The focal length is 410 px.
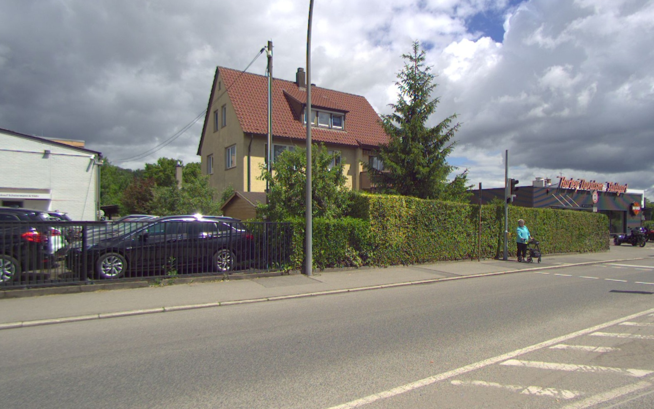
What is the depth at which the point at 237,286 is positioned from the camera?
9055 millimetres

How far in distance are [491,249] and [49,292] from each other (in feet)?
47.4

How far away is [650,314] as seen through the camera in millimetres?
6383

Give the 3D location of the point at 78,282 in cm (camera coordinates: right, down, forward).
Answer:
(-507, 154, 846)

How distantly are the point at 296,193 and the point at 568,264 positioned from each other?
1014 centimetres

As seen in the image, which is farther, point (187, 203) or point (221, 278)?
point (187, 203)

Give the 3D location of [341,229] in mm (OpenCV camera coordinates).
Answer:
(422, 698, 12018)

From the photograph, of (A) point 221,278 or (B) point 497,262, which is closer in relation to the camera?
(A) point 221,278

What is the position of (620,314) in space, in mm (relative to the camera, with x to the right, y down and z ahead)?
(4682, 1692, 6381)

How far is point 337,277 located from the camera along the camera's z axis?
1036 centimetres

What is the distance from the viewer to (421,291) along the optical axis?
883cm

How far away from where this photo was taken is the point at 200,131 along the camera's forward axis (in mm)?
31071

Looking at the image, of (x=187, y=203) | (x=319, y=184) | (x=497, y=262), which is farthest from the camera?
(x=187, y=203)

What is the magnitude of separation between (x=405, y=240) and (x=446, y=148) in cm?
616

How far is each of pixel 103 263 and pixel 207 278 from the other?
238 centimetres

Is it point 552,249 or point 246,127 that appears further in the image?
point 246,127

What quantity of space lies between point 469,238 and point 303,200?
291 inches

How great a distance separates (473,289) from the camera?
9.04m

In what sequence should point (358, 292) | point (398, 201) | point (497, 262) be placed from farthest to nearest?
point (497, 262) → point (398, 201) → point (358, 292)

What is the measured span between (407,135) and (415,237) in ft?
20.3

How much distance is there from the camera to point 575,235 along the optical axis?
1999 cm

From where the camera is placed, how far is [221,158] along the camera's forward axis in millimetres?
27190

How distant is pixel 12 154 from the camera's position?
24667 millimetres
